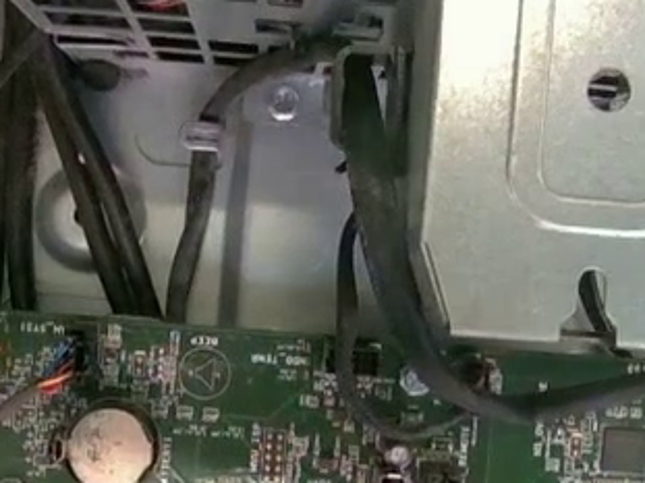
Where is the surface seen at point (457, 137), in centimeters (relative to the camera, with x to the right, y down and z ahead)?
(1.9, -1.4, 11.7)

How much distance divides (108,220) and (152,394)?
45mm

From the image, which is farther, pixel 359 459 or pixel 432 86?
pixel 359 459

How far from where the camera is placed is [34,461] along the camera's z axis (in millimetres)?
194

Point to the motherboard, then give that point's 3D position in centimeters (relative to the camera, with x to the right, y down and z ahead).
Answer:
[554,475], at (5.7, 5.8, 20.1)

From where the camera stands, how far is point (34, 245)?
210mm

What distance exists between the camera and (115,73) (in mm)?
210

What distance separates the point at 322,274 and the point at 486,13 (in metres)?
0.10

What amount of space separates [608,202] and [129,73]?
0.448 ft

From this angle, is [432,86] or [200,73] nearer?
[432,86]

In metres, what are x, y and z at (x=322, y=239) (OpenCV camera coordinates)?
(0.000, 0.000, 0.213)

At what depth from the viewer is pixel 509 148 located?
11.7 cm

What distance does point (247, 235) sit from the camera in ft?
0.70

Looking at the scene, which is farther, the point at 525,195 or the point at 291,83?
the point at 291,83

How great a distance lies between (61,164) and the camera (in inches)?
8.03

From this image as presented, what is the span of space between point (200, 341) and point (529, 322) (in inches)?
3.95

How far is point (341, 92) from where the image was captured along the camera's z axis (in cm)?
13.7

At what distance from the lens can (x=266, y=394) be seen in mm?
197
